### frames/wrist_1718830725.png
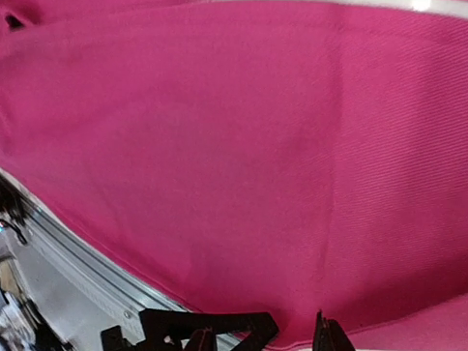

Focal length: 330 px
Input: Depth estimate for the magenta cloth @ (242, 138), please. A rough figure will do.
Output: 168 mm
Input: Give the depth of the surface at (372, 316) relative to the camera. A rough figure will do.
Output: 162 mm
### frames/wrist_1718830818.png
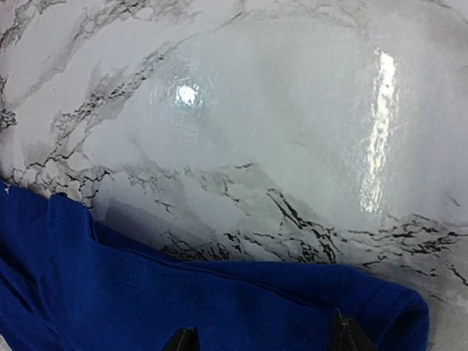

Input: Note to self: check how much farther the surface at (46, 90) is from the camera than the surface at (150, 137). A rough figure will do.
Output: 56 mm
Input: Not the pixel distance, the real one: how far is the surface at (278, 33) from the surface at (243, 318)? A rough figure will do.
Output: 117 mm
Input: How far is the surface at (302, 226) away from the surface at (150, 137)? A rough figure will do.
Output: 91 mm
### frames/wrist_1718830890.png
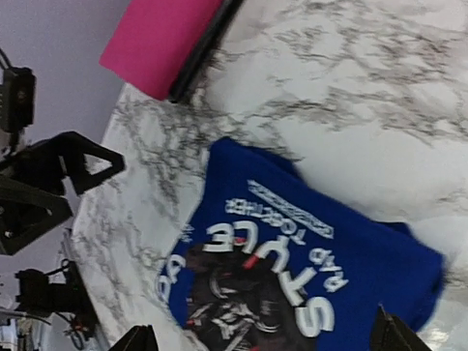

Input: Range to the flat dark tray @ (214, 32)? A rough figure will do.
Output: 442 mm
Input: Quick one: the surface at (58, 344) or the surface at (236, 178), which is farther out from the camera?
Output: the surface at (58, 344)
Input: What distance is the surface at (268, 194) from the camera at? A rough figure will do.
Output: 282 mm
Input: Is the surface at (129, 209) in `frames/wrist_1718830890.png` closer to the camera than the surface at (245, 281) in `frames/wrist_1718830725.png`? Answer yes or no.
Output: no
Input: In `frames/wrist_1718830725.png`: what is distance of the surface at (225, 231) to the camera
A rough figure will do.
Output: 205 mm
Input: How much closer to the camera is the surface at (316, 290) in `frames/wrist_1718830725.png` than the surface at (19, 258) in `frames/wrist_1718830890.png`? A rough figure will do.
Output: 570 mm
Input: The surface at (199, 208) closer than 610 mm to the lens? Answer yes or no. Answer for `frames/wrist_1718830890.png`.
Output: yes
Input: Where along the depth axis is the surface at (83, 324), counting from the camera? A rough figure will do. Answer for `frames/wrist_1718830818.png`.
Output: 172 mm
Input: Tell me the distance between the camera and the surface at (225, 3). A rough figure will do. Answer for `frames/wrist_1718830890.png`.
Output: 416 mm
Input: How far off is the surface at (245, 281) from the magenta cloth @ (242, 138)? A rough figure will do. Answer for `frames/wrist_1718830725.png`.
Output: 98 mm
